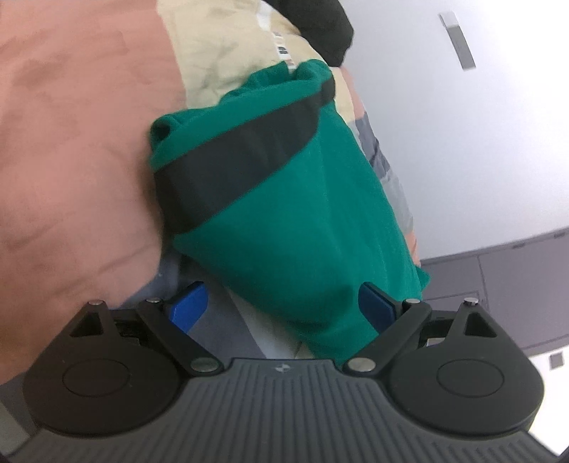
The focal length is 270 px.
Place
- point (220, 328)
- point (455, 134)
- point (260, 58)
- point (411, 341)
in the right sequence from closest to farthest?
point (411, 341)
point (220, 328)
point (260, 58)
point (455, 134)

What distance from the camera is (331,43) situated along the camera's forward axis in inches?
17.06

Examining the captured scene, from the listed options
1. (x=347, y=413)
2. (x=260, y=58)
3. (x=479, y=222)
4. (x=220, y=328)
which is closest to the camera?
(x=347, y=413)

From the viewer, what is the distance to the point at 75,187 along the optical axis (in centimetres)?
9.4

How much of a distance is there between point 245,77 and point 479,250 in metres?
1.935

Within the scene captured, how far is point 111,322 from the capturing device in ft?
0.240

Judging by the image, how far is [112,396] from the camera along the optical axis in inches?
1.61

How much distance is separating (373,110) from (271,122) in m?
1.447

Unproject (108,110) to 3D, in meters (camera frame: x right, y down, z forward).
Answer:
(-0.100, -0.065, 0.113)

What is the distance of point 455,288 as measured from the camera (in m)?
1.425

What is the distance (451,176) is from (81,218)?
1705mm

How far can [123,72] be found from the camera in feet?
0.396

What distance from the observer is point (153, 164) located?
0.116 metres

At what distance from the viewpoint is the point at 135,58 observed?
126 mm

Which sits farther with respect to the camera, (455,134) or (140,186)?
(455,134)

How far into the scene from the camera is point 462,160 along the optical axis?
4.198 feet

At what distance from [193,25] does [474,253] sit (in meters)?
1.999

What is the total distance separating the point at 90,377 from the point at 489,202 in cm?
186.8

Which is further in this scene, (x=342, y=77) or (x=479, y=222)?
(x=479, y=222)

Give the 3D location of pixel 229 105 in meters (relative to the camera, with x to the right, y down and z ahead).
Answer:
(-0.031, -0.065, 0.130)

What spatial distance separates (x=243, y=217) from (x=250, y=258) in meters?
0.022

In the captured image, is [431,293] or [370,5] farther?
[431,293]

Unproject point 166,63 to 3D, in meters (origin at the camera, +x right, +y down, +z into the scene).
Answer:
(-0.084, -0.114, 0.146)
